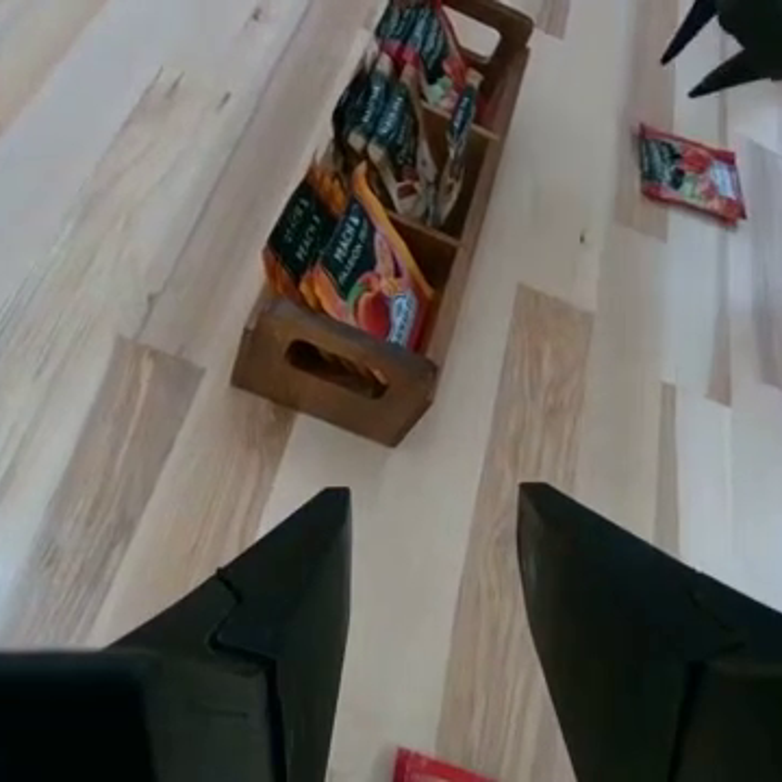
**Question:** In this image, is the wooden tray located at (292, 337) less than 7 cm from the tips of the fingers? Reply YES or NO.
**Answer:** NO

